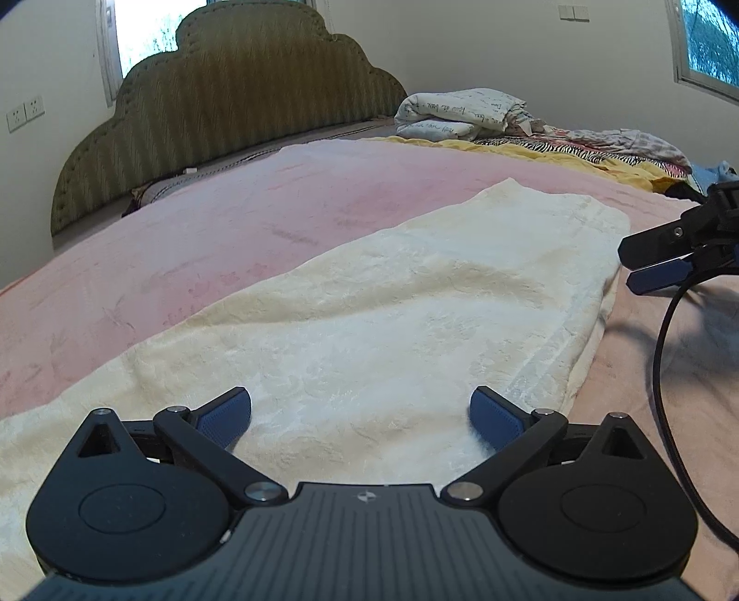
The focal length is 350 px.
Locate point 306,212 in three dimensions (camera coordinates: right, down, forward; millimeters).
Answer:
(-63, -103, 352)

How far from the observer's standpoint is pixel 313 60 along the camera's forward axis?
137.8cm

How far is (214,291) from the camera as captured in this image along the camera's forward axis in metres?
0.237

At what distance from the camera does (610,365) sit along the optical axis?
14.4 centimetres

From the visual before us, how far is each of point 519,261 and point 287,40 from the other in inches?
66.18

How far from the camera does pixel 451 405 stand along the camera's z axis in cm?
13.5

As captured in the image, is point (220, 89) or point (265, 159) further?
point (220, 89)

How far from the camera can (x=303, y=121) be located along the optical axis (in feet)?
4.913

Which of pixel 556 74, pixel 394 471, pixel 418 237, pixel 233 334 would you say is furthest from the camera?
pixel 556 74

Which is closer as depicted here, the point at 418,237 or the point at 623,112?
the point at 418,237

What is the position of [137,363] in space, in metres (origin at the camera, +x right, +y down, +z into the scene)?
(-0.126, 0.030, 0.158)

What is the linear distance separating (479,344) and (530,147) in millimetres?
729

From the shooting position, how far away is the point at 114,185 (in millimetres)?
983

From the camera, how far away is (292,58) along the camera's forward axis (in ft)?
4.274

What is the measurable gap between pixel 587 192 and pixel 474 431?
36.5cm

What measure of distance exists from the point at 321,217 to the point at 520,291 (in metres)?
0.215

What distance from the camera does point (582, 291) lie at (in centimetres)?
18.4

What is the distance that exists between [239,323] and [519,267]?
0.181 metres

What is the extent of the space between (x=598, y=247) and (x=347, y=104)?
1790mm

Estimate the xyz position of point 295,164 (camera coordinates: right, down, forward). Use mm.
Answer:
(-129, -265, 582)

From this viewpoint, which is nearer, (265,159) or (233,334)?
(233,334)

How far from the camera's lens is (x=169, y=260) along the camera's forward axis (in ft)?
0.991

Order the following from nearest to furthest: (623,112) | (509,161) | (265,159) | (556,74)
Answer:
(509,161) → (265,159) → (623,112) → (556,74)
